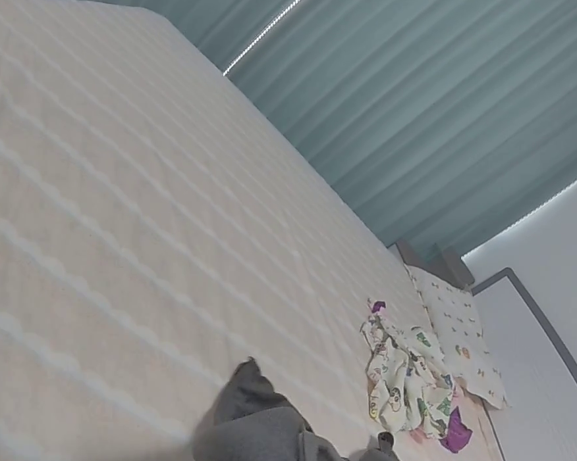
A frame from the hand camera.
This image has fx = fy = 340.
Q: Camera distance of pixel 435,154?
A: about 170.6 cm
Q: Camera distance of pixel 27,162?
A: about 32.2 cm
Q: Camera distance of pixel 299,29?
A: about 143.8 cm
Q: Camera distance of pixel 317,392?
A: about 48.1 cm
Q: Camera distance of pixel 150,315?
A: about 33.7 cm
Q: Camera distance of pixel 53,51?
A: about 48.2 cm
